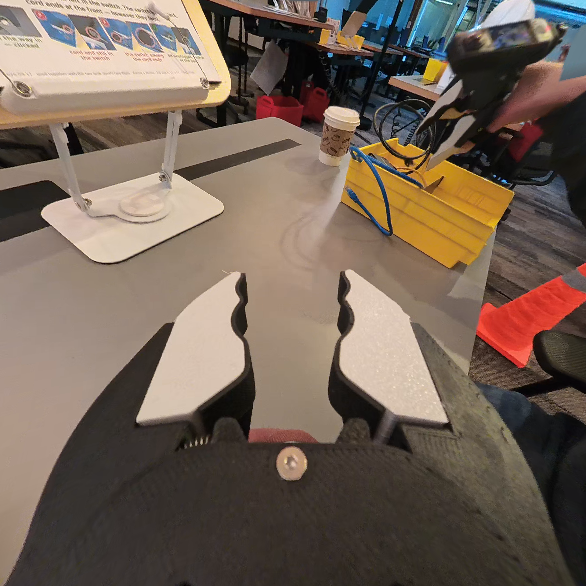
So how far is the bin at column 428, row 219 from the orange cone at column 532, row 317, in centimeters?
118.3
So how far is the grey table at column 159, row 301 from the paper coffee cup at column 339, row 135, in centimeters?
56.9
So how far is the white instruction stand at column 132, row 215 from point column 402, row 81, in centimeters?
174.6
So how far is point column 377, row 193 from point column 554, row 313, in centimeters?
124.0
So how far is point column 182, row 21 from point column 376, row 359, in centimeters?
47.9
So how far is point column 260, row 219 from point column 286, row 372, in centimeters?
29.0
